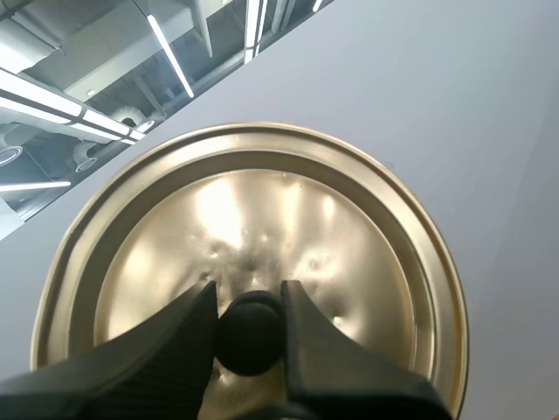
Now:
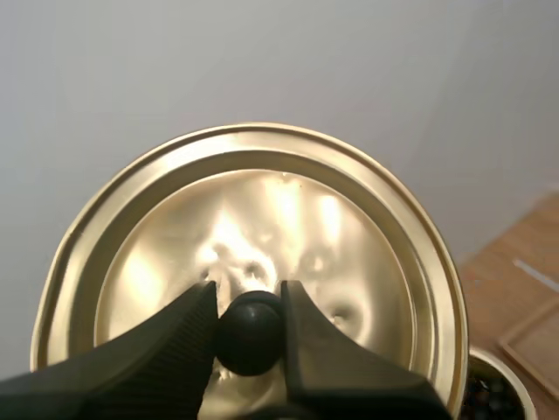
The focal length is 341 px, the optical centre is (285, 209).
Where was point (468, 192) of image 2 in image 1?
[546, 337]
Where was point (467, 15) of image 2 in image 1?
[509, 196]
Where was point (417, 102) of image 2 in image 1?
[477, 260]
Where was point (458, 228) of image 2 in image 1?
[545, 375]
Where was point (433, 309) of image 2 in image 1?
moved
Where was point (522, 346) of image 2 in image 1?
out of view
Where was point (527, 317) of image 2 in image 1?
out of view
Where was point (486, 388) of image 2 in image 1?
out of view
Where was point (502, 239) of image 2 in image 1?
out of view
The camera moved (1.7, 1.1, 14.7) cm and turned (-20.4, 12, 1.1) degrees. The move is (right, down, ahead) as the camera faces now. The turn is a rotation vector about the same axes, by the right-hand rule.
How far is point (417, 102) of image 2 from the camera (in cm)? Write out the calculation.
Same point in image 1: (477, 260)
Lens distortion: small
Corrected for the turn = (477, 260) rotated by (20.4, -12, -1.1) degrees = (393, 135)
Disparity in y = 135 − 102 = 33 px
Pixels from centre = 135 − 209 = -74 px
Depth = (focal length × move down − pixels from centre × move ahead) ÷ disparity = (341 × 1.1 − (-74) × 14.7) ÷ 33 = (375.1 − (-1087.8)) ÷ 33 = 1462.9 ÷ 33 = 44.3 cm
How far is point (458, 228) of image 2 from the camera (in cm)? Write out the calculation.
Same point in image 1: (545, 375)
Lens distortion: small
Corrected for the turn = (545, 375) rotated by (20.4, -12, -1.1) degrees = (431, 228)
Disparity in x = 431 − 458 = -27 px
Pixels from centre = 431 − 285 = 146 px
Depth = (focal length × move right − pixels from centre × move ahead) ÷ disparity = (341 × 1.7 − 146 × 14.7) ÷ (-27) = (579.7 − 2146.2) ÷ (-27) = -1566.5 ÷ (-27) = 58.0 cm
